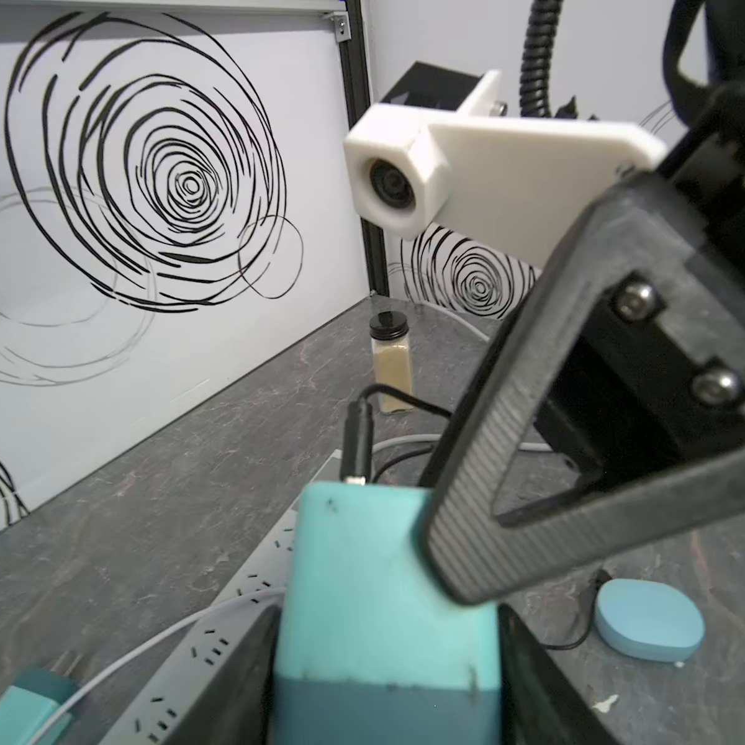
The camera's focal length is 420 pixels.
Robot, how far up or down in your own frame do you need to shift to line up with the teal charging adapter at pixel (374, 566)?
up: 23 mm
In the left-right direction, how far is the teal charging adapter at pixel (374, 566) from the fingers?
left: 2 mm
Depth estimate for the teal charging adapter at pixel (374, 566), please.
78 mm
